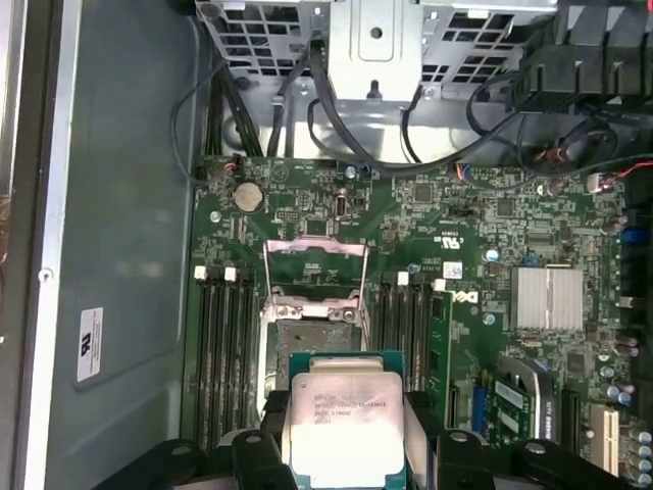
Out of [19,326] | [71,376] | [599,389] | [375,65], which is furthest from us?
[599,389]

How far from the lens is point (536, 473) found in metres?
0.100

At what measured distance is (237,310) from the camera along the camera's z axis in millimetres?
282

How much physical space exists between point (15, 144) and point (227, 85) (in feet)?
0.594

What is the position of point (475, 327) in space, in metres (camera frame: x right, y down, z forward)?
(0.105, 0.054, 0.280)

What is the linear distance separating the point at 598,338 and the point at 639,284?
0.045 metres

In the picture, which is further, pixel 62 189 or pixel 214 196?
pixel 214 196

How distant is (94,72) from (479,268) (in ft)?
0.821

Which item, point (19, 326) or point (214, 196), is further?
point (214, 196)

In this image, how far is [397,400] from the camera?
15.6 centimetres

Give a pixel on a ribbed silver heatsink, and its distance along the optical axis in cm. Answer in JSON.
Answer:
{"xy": [548, 297], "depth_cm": 26.9}

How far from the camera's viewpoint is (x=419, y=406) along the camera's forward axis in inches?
5.49

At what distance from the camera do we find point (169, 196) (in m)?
0.254

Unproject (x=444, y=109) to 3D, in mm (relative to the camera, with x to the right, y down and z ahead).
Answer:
(90, -105, 302)

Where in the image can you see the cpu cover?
(316, 243)

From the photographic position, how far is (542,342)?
0.278 meters

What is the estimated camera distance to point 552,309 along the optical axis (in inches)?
10.56

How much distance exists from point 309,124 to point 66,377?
0.223m

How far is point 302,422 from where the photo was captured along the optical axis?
0.505 ft
